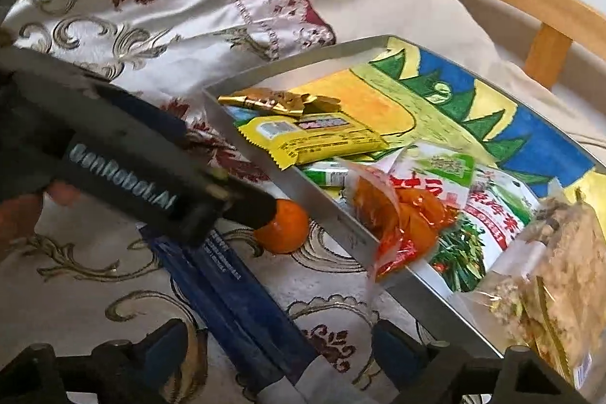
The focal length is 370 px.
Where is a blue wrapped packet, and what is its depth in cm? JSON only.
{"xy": [247, 312], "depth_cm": 18.1}
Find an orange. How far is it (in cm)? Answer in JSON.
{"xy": [288, 224], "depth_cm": 21.2}
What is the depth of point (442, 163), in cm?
19.6
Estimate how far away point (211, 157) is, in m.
0.273
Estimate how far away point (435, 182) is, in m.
0.201
